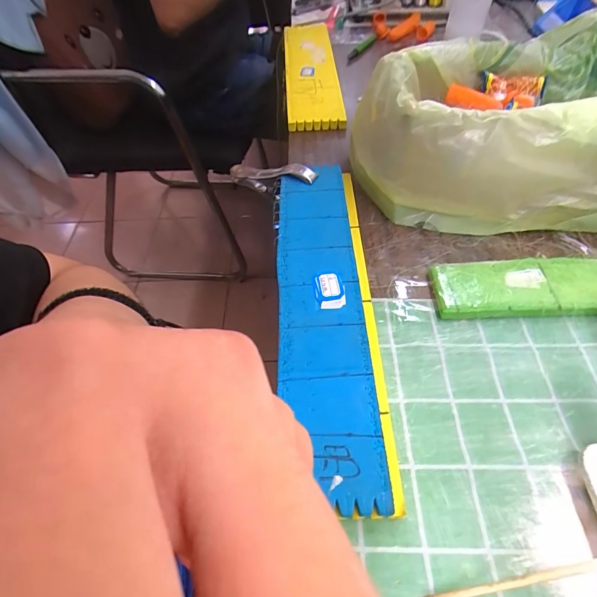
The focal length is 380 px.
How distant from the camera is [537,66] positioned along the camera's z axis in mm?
402

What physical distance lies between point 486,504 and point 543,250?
0.838 feet

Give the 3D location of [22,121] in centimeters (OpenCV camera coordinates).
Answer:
(-58.2, -37.4, 79.6)

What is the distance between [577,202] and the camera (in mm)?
360

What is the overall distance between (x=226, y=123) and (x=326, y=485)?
0.916 meters

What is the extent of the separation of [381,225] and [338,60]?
0.498m

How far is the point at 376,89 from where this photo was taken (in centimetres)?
38.5

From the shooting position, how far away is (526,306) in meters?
0.322

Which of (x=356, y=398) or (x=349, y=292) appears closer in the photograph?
(x=356, y=398)

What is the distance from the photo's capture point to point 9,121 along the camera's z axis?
79.0cm

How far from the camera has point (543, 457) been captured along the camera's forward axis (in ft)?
0.854

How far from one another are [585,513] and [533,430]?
0.177 ft

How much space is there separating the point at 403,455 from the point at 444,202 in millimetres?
250

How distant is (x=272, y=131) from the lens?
3.141ft

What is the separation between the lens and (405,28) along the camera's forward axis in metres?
0.701

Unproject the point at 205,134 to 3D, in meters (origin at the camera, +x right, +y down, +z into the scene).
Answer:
(-0.244, -0.431, 0.989)

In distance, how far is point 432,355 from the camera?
308 mm

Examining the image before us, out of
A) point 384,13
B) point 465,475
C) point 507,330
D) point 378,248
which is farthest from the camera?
point 384,13

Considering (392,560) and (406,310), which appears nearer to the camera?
(392,560)

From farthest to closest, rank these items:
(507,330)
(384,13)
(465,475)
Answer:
(384,13) → (507,330) → (465,475)

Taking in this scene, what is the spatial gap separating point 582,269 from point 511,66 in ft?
0.763

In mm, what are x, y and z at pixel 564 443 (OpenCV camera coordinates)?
(187, 102, 266)

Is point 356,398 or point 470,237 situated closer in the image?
point 356,398
